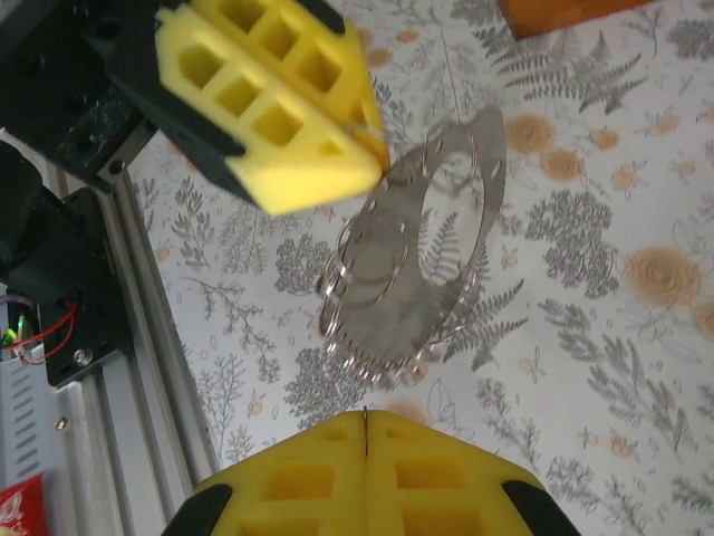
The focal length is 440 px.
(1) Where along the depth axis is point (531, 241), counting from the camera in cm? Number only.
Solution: 30.6
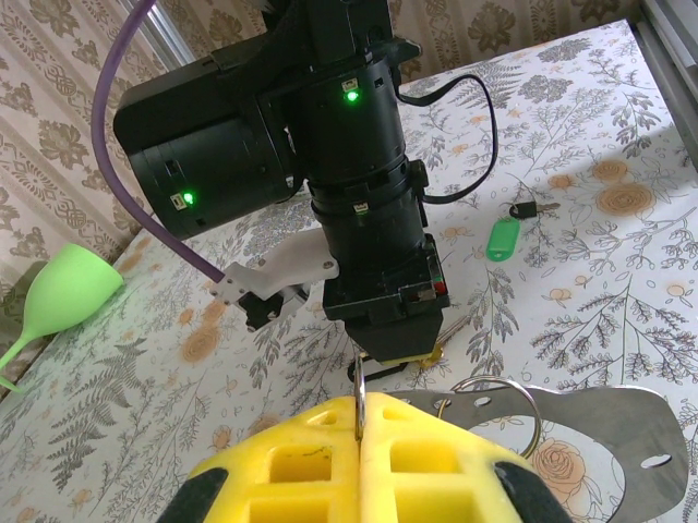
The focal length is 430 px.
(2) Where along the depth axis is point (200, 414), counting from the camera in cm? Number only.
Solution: 35.7
